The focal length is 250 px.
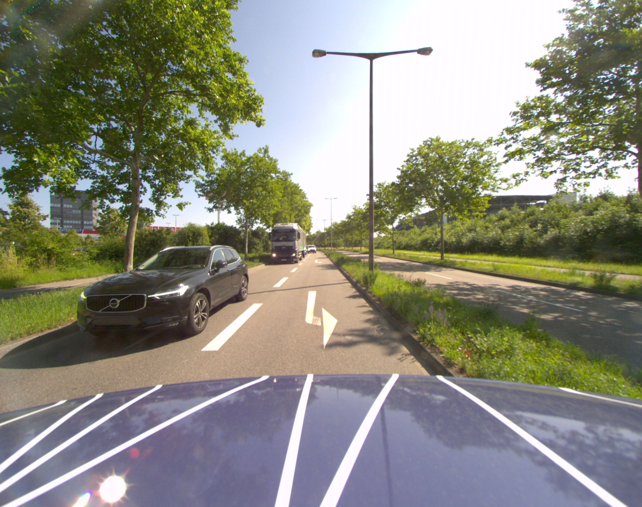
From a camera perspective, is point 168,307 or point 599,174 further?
point 599,174

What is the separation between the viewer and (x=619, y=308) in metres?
7.36

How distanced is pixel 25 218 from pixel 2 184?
16.5 meters

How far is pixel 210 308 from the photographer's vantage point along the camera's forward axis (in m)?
5.04

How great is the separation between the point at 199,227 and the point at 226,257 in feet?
78.0

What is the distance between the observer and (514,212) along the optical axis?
126 ft

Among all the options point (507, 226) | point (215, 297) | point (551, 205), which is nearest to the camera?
point (215, 297)

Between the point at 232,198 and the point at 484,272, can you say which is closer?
the point at 484,272

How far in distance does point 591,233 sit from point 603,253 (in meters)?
2.18

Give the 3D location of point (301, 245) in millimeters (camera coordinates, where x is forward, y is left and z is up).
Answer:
(27835, 2259, 868)

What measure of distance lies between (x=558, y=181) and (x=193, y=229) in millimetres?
28550

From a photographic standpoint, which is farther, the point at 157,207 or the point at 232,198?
the point at 232,198

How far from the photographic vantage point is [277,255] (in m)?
23.0

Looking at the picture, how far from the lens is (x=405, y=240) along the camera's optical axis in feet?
222

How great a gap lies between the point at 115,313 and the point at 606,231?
2971 centimetres

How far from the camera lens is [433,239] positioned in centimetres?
5214

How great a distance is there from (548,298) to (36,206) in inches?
1225

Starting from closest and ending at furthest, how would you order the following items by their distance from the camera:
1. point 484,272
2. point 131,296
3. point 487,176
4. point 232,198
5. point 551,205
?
point 131,296 → point 484,272 → point 232,198 → point 487,176 → point 551,205

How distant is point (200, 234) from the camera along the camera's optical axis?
88.8 feet

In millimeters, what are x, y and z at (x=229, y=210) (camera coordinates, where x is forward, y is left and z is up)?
(24445, 9176, 4215)

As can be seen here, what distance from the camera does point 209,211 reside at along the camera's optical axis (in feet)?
69.4

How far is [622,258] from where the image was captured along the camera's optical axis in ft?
61.1

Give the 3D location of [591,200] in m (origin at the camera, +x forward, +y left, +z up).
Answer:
(27.67, -28.20, 5.54)
